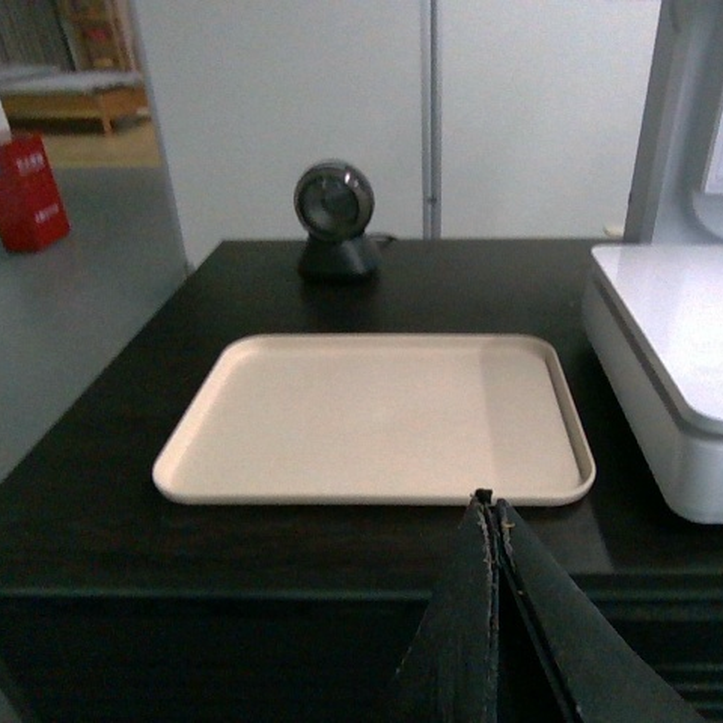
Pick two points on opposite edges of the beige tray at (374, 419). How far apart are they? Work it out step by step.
Actual span ≈ 30.3 cm
Opposite edges: (183, 419), (577, 419)
Span in the image = 577 - 183 = 394 px
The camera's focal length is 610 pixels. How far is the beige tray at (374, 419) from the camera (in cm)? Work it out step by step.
Depth = focal length · actual span / span in the image = 610 · 30.3 / 394 = 46.9 cm
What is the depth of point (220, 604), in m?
0.37
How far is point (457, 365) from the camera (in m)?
0.55
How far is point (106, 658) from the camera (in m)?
0.39
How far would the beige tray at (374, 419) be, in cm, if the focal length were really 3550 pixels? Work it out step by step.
Depth = focal length · actual span / span in the image = 3550 · 30.3 / 394 = 273.0 cm
